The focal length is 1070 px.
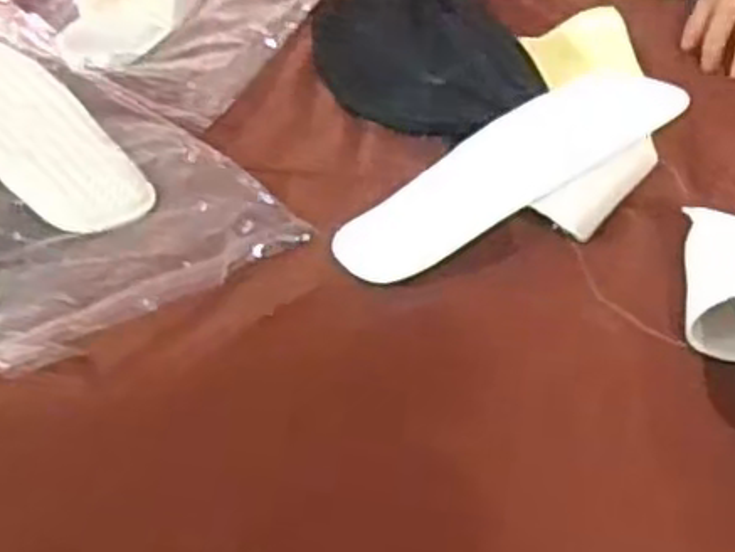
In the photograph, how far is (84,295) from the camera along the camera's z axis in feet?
2.005

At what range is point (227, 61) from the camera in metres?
0.871

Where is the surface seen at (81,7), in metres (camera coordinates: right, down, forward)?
(-0.256, -0.241, 0.969)

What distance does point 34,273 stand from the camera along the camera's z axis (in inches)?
25.06

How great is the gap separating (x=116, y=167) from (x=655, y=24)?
0.481 m

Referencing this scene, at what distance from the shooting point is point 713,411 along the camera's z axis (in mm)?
520

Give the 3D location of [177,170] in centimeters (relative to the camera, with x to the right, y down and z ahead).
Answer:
(-12.4, -6.9, 71.0)

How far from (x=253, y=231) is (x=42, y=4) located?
443 mm

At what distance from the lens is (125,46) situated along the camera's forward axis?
92.8 centimetres

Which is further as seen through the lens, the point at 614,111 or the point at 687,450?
the point at 614,111

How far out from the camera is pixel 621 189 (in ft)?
2.121

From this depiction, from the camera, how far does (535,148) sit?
0.666 meters

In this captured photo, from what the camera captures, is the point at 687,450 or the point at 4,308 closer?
the point at 687,450

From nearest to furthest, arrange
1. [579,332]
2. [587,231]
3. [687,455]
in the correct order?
[687,455] < [579,332] < [587,231]

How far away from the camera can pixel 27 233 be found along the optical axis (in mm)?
655

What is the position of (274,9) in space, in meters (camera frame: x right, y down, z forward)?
(-0.085, -0.246, 0.986)

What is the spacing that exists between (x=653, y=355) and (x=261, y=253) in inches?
9.44

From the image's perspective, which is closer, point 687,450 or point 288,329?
point 687,450

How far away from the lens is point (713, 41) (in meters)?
0.816

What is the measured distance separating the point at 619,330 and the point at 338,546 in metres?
0.199

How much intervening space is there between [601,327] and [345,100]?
0.311 m

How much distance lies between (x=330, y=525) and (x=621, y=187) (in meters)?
0.287

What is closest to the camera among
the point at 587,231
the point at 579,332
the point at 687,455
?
the point at 687,455
